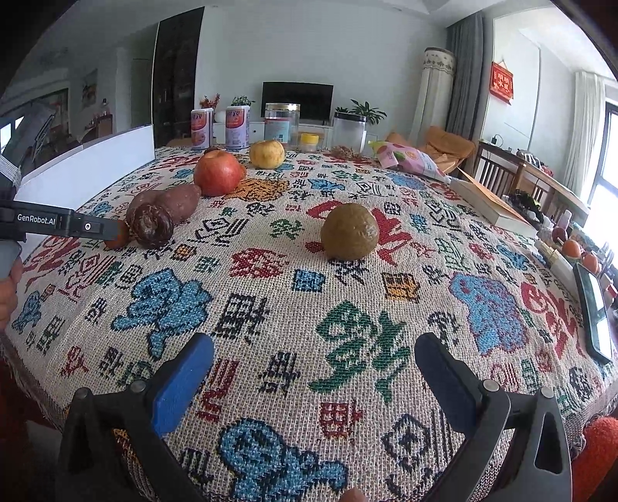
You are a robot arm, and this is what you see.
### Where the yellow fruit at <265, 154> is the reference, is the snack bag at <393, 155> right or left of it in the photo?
right

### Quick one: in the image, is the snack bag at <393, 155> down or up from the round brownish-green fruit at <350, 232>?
up

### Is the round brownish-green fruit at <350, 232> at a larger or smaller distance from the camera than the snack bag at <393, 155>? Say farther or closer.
closer

